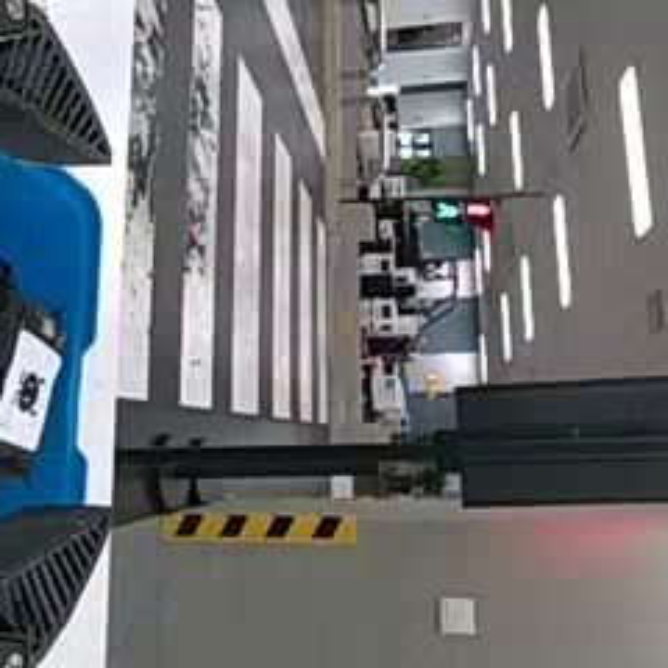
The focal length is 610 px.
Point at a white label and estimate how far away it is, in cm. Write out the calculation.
Pixel: (18, 424)
Edges: (11, 444), (43, 343)
Apparent size = sqrt((43 - 11)^2 + (444 - 343)^2) = 106 px
Real size ≈ 6.6 cm
Distance from the camera = focal length * real size / apparent size = 610 * 6.6 / 106 = 38.0 cm
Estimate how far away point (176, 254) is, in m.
2.721
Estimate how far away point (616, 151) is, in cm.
486.9
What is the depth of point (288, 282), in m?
4.934
